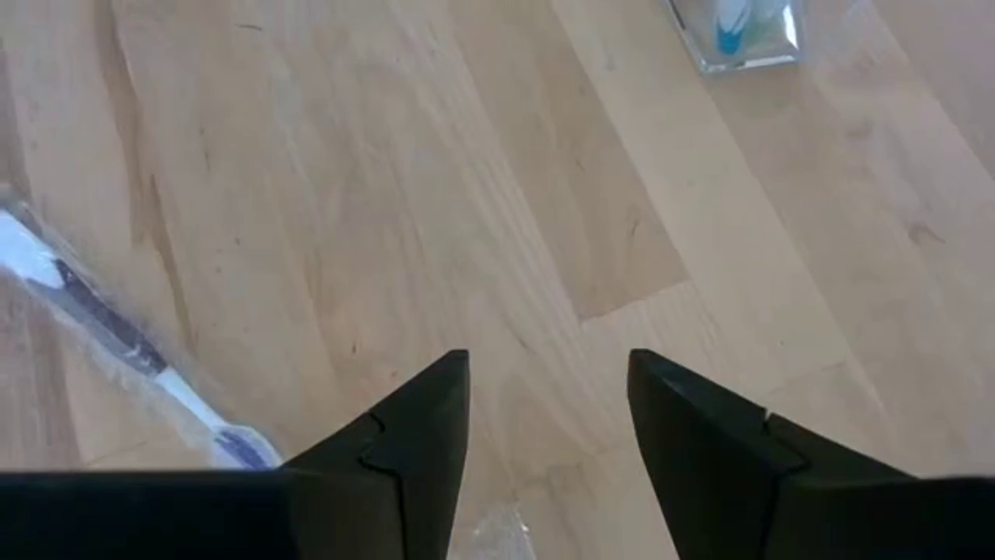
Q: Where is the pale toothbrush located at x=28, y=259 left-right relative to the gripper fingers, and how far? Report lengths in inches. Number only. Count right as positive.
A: -7.7
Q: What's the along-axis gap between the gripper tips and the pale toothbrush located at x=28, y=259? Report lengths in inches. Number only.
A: 3.5
